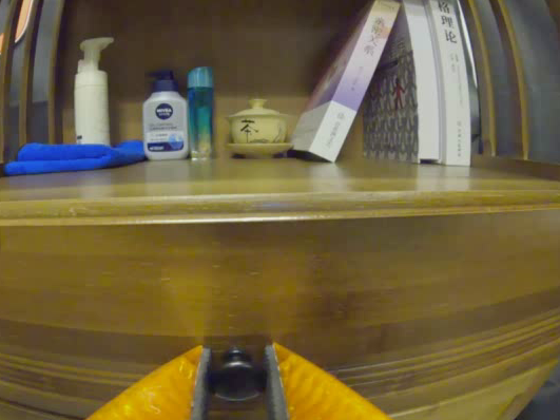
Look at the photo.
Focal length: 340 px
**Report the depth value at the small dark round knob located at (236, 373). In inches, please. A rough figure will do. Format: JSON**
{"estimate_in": 5}

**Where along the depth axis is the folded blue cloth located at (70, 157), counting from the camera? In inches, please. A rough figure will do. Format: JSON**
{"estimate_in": 12}

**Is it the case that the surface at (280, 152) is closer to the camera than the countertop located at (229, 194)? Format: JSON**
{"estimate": false}

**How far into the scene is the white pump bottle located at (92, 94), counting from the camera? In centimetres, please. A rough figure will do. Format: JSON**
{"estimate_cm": 35}

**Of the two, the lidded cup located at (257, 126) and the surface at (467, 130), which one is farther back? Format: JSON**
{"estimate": "lidded cup located at (257, 126)"}

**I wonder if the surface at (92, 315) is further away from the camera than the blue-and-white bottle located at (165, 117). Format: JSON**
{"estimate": false}

